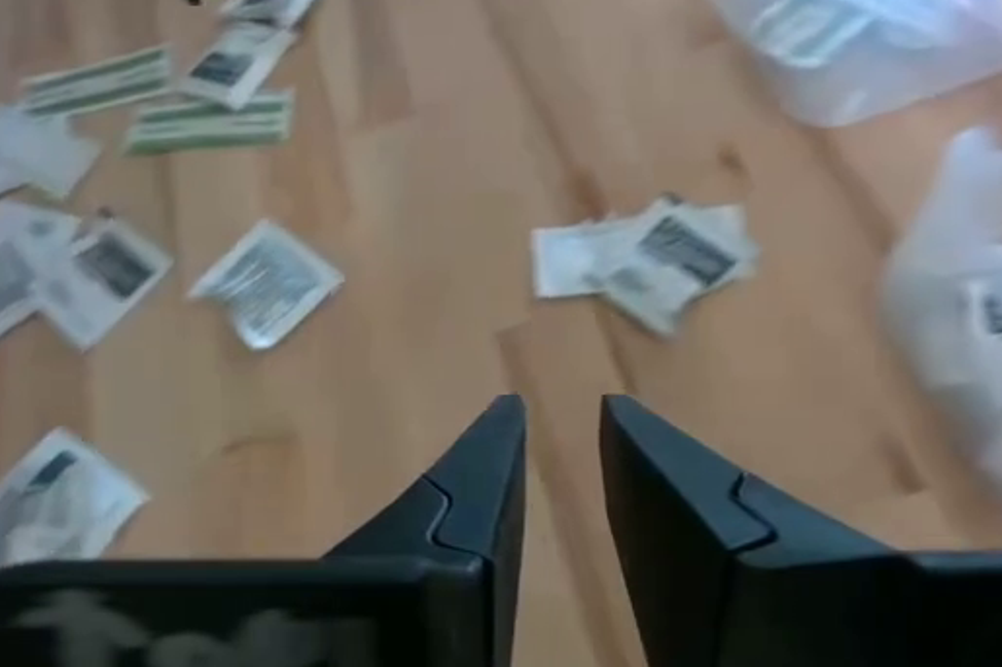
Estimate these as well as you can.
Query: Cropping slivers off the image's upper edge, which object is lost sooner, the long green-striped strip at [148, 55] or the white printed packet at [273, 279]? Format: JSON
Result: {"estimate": "the long green-striped strip"}
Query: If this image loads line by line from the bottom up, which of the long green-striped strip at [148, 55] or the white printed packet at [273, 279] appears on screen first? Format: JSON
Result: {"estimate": "the white printed packet"}
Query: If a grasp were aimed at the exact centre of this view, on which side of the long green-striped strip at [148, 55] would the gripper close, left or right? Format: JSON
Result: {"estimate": "right"}
